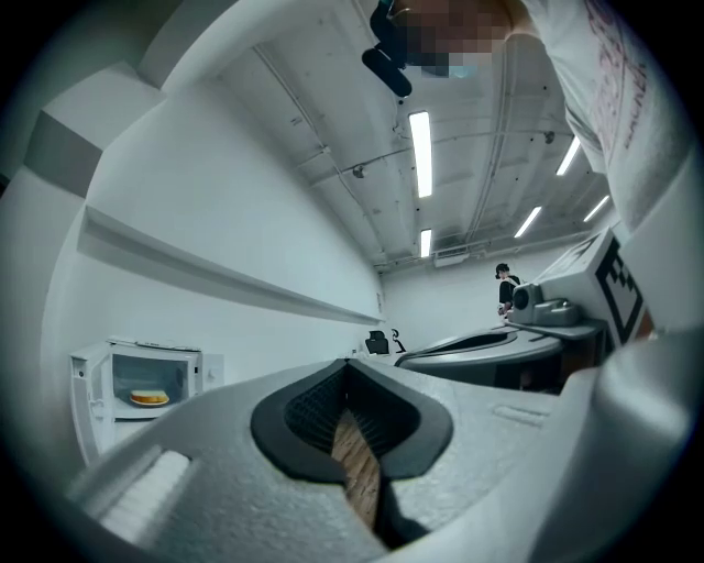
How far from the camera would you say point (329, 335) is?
Looks like 204.2 centimetres.
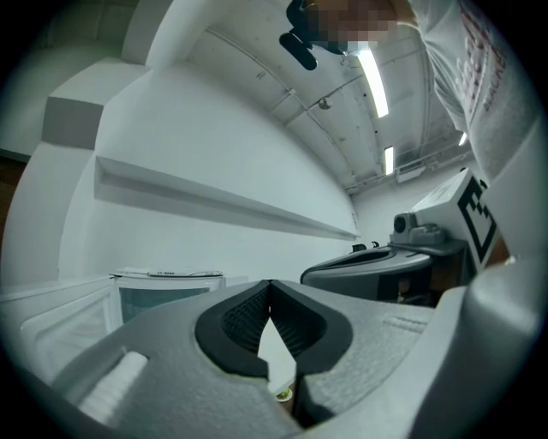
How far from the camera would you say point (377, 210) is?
Looks like 340.5 centimetres.
